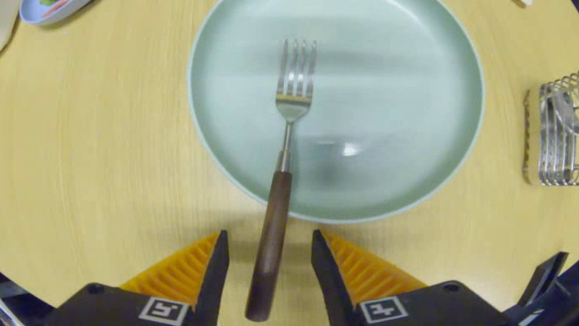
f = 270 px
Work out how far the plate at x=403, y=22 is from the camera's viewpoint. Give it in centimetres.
16.7 centimetres
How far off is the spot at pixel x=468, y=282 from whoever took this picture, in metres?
0.166 metres
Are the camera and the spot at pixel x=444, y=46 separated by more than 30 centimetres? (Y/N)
N
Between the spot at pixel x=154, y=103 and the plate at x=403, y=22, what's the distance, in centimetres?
20.3 centimetres
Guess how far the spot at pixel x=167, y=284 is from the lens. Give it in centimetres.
9.5 centimetres
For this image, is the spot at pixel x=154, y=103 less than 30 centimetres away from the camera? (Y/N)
Y
